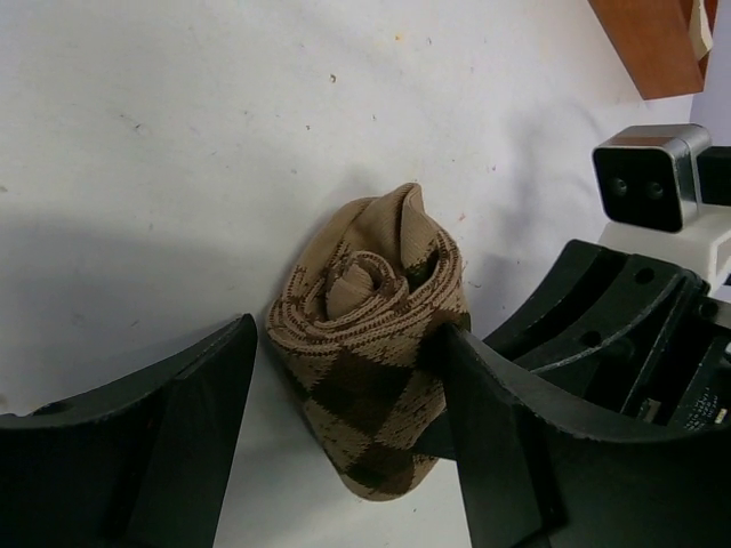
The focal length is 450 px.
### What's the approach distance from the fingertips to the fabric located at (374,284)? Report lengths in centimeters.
Something like 1.1 cm.

